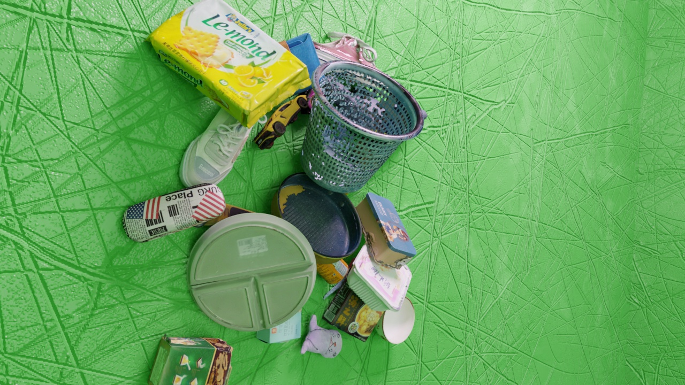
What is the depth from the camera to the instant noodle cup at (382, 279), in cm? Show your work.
Opposite edges: (351, 268), (405, 296)
True size across the view ≈ 13.4 cm
Size in the image = √((405 - 351)² + (296 - 268)²) = 61 px
Focal length ≈ 490 px
Depth = focal length × true size / size in the image = 490 × 13.4 / 61 = 107.6 cm
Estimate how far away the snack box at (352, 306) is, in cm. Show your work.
Opposite edges: (335, 292), (379, 321)
True size across the view ≈ 11.8 cm
Size in the image = √((379 - 335)² + (321 - 292)²) = 53 px
Depth = focal length × true size / size in the image = 490 × 11.8 / 53 = 109.1 cm
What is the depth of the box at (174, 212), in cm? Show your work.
Opposite edges: (123, 228), (224, 197)
True size across the view ≈ 17.3 cm
Size in the image = √((224 - 123)² + (228 - 197)²) = 106 px
Depth = focal length × true size / size in the image = 490 × 17.3 / 106 = 80.0 cm
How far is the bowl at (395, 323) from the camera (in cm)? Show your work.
Opposite edges: (409, 299), (387, 341)
True size across the view ≈ 11.3 cm
Size in the image = √((409 - 387)² + (341 - 299)²) = 47 px
Depth = focal length × true size / size in the image = 490 × 11.3 / 47 = 117.8 cm
